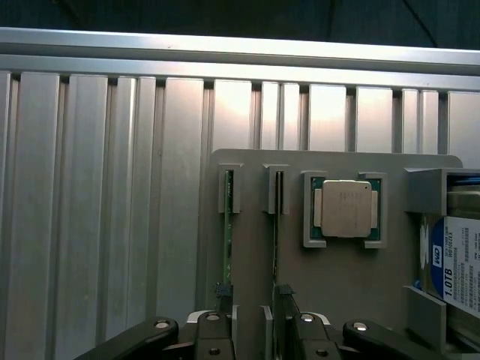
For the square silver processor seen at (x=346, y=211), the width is 1.6 inches.
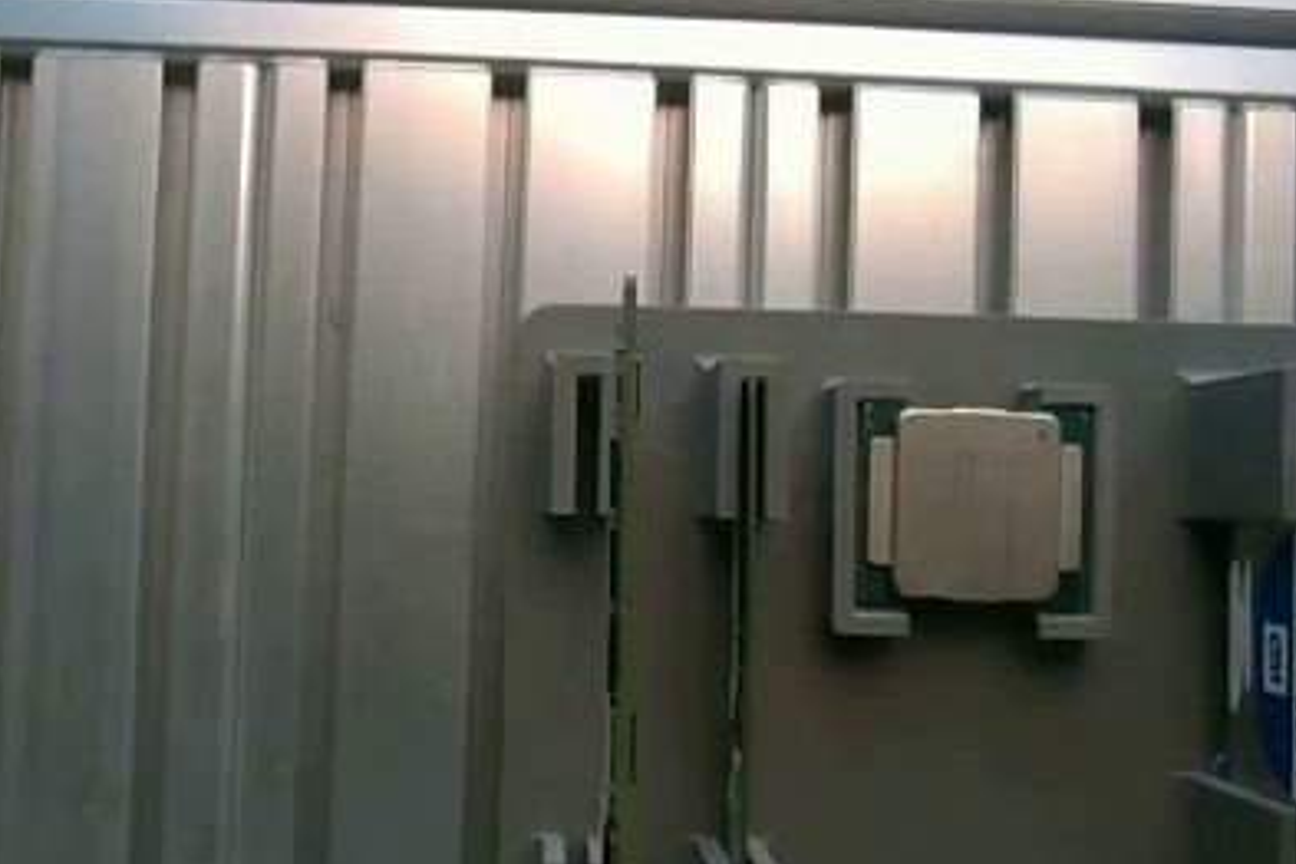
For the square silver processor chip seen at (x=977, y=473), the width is 1.5 inches.
